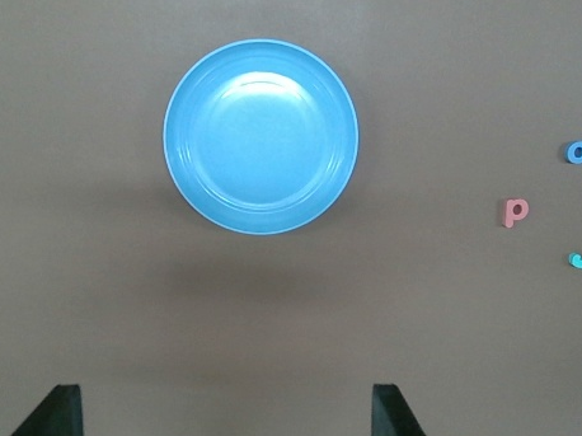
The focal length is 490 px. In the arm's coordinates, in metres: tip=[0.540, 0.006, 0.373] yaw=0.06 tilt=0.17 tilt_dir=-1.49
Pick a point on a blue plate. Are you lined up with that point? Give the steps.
Blue plate: pixel (261, 135)
Spot straight below the gripper: (247, 177)
Error right in the picture ≈ 0.015 m
Error up in the picture ≈ 0.044 m
Picture right, in the arm's axes = (cos(yaw), sin(yaw)) = (cos(0.06), sin(0.06)) = (0.998, 0.060)
Picture up, in the arm's axes = (-sin(yaw), cos(yaw)) = (-0.060, 0.998)
Move = error right * picture right + error up * picture up = 0.015 * (0.998, 0.060) + 0.044 * (-0.060, 0.998) = (0.012, 0.045) m
Goal = tip + move = (0.540, 0.006) + (0.012, 0.045) = (0.552, 0.051) m
Distance to move = sqrt(0.012^2 + 0.045^2) = 0.047 m
Lined up (within 0.02 m)? 0.047 >= 0.02, so no
